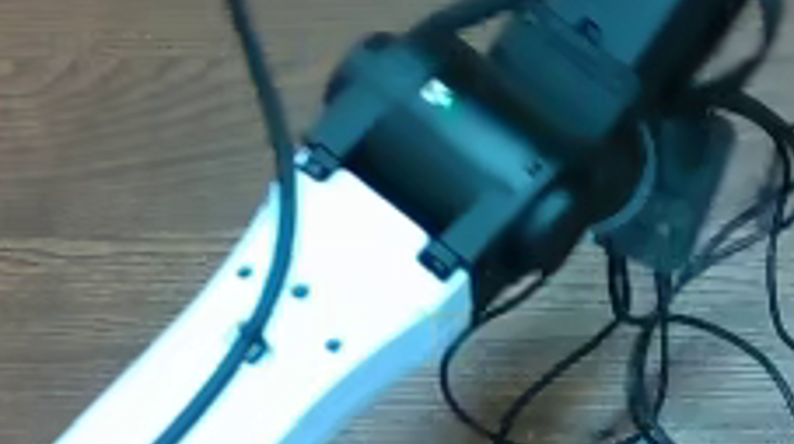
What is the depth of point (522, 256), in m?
0.47
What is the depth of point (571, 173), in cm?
47.8
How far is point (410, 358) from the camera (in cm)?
47.1
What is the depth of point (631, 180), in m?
0.58
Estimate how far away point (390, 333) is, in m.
0.45
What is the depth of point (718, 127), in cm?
62.2
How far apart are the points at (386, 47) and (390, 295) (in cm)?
7.8
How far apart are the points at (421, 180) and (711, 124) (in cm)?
20.1
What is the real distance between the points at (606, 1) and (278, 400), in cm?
17.0
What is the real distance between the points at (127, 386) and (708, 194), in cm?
27.2
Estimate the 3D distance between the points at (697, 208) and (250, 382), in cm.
24.9
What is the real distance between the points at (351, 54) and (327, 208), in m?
0.06
